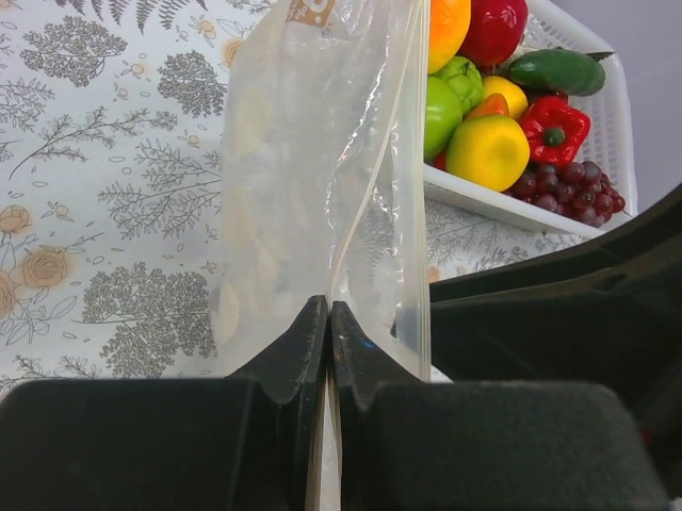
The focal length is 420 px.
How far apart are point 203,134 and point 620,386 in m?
0.345

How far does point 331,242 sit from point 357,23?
0.089 metres

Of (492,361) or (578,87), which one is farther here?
(578,87)

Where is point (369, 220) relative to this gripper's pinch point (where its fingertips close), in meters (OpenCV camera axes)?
(0.015, -0.032, 0.003)

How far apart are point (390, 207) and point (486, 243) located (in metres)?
0.391

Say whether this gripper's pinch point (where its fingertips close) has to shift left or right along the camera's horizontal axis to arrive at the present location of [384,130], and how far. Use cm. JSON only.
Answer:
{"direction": "right", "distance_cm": 2.1}

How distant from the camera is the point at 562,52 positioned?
476 millimetres

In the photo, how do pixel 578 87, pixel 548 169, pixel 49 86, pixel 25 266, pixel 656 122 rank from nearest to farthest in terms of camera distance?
pixel 25 266 < pixel 49 86 < pixel 548 169 < pixel 578 87 < pixel 656 122

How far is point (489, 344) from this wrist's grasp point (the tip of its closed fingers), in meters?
0.059

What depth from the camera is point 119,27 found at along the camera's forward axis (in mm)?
346

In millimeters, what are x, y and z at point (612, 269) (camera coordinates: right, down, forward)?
(84, 3, 125)

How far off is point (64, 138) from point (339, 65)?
252 mm

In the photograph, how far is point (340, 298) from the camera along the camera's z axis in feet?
0.468

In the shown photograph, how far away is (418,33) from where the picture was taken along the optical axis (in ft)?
0.509

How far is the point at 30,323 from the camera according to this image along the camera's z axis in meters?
0.284

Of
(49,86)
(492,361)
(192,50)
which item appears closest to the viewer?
(492,361)

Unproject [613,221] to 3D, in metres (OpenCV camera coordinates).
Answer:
(0.322, -0.043, 0.474)

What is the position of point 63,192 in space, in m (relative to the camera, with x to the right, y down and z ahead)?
(-0.200, -0.050, 0.307)

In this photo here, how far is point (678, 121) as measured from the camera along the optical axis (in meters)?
0.557

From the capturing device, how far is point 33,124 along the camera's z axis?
0.305 m

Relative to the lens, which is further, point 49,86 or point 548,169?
point 548,169

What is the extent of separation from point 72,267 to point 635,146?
0.719 meters

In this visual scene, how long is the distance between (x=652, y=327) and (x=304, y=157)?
0.130 metres

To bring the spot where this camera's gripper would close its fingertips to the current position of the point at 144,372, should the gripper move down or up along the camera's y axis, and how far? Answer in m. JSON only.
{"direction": "down", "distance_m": 0.067}

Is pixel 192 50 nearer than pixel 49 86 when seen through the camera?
No

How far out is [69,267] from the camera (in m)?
0.300

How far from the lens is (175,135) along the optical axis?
0.352 metres
